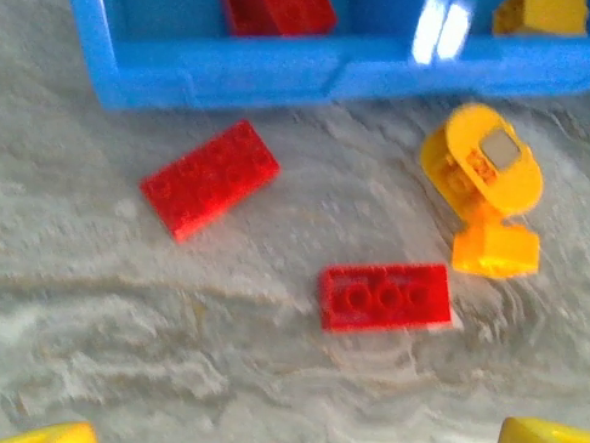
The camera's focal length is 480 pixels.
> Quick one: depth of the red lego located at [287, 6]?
The depth is 22.4 centimetres.
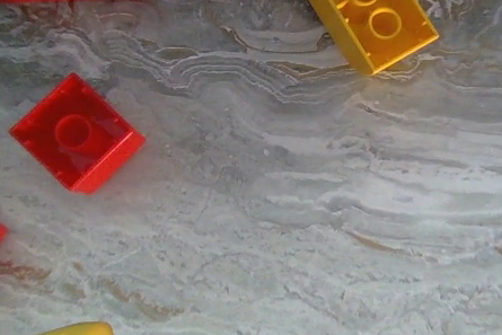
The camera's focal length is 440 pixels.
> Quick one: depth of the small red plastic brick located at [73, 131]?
The depth is 16.2 centimetres.
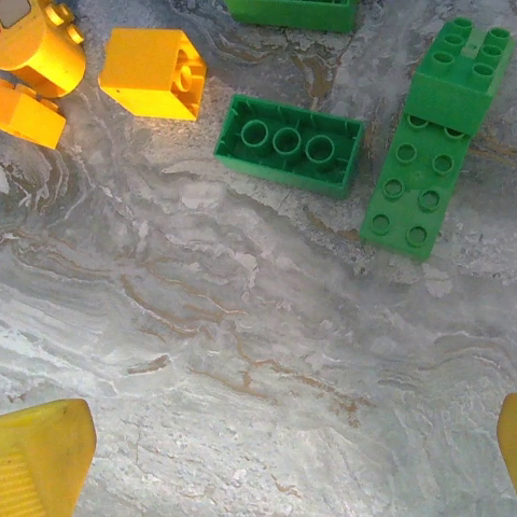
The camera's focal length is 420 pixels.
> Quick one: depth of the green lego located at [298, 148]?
The depth is 19.1 centimetres.
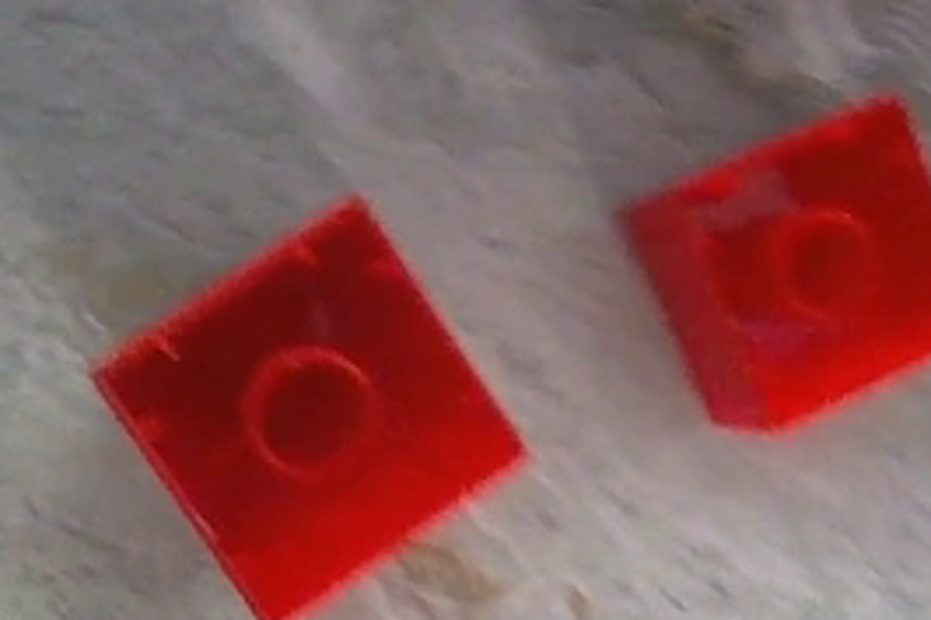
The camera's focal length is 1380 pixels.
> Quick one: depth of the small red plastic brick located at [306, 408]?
The depth is 13.8 centimetres.
